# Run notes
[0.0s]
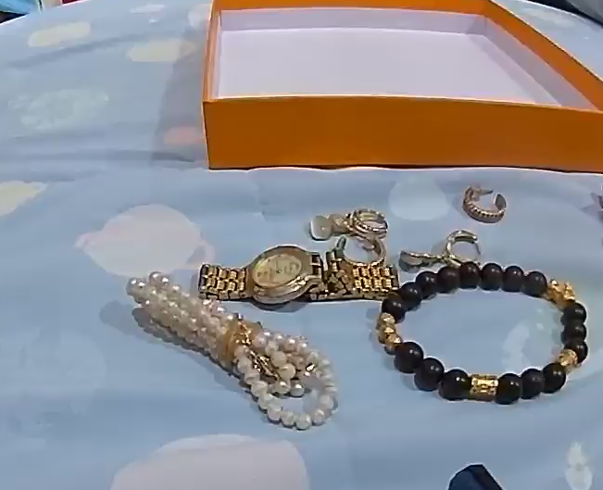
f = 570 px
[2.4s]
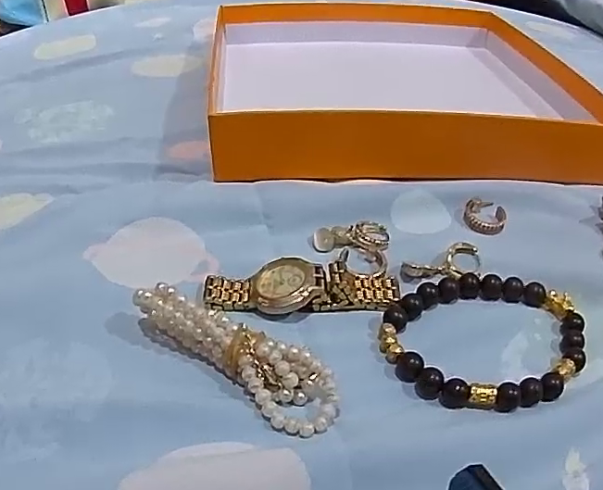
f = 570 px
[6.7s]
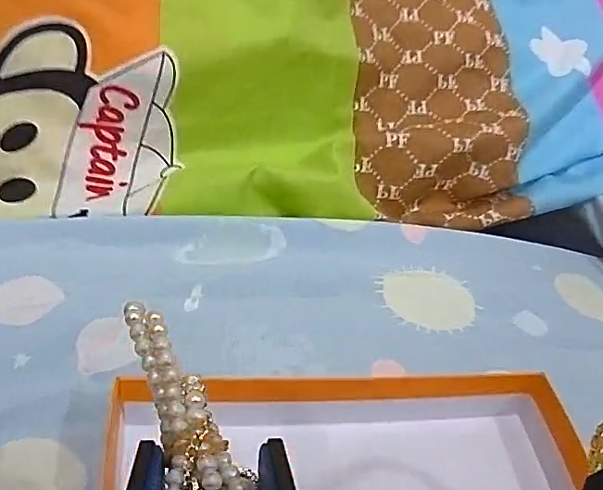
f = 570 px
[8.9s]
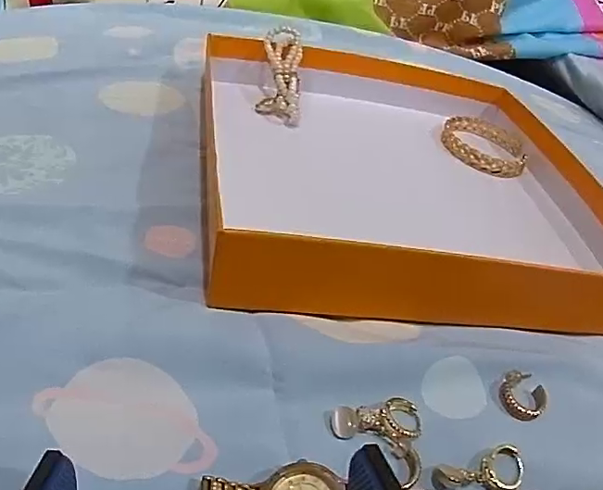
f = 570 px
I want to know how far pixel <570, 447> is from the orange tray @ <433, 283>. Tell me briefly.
They're about 74 millimetres apart.
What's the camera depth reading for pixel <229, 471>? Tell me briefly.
It's about 139 millimetres away.
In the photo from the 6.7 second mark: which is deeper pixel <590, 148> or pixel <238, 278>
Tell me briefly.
Looks like pixel <590, 148>.
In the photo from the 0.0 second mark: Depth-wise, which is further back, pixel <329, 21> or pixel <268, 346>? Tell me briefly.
Pixel <329, 21> is the more distant one.
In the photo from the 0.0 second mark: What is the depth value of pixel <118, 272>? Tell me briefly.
185 millimetres or so.
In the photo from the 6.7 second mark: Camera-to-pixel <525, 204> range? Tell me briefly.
About 428 millimetres.
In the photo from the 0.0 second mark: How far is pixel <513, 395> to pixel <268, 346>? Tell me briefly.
69 millimetres or so.
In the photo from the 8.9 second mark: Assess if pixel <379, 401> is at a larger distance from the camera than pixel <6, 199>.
No.
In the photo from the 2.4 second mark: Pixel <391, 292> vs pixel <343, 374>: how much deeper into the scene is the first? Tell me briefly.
Around 25 millimetres, I think.
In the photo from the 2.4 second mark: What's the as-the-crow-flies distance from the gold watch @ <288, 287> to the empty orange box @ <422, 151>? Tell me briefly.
They're about 95 millimetres apart.
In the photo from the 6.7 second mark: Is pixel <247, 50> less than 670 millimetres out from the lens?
Yes.
